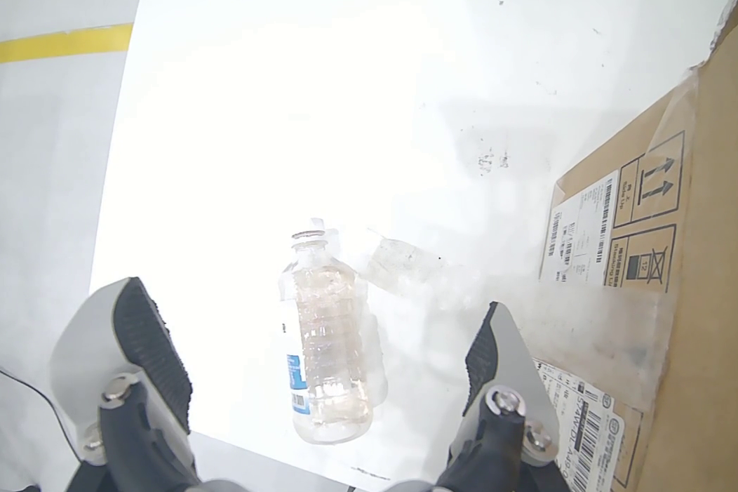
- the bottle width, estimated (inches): 2.6
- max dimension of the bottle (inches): 7.0
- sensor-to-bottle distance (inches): 10.5
